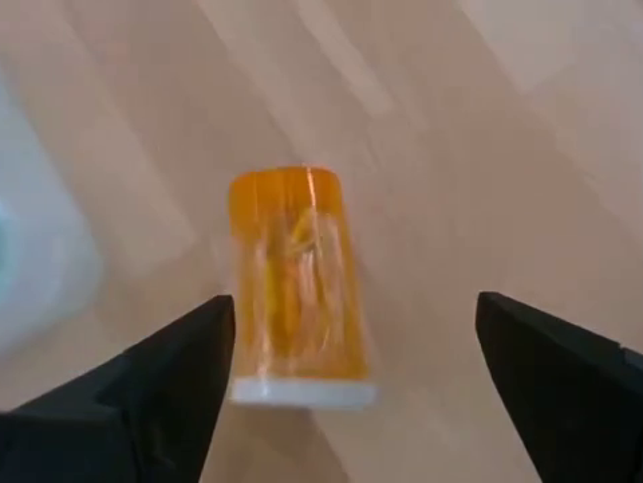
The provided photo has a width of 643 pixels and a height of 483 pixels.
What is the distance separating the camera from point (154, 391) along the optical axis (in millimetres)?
64

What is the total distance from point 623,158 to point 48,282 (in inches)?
9.15

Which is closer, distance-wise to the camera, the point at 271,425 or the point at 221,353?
the point at 221,353

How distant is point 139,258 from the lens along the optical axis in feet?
0.53

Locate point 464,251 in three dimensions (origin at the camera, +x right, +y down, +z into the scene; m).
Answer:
(0.056, 0.004, 0.171)

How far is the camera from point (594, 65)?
186 mm

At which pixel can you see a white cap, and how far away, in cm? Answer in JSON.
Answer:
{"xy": [299, 393], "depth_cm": 12.0}

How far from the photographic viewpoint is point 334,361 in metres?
0.12

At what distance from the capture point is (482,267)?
0.17m

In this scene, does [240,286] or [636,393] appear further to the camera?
[240,286]

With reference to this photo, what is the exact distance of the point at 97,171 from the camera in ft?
0.54

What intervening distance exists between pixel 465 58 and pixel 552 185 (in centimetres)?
6.4

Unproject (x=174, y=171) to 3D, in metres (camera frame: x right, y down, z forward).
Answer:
(-0.056, -0.027, 0.167)

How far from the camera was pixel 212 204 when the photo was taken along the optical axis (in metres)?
0.17

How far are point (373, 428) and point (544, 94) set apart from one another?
0.498ft

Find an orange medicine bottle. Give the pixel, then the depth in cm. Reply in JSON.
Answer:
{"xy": [292, 285], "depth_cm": 12.6}

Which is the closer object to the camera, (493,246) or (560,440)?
(560,440)

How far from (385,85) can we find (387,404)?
125 millimetres

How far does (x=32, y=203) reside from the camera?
0.526ft
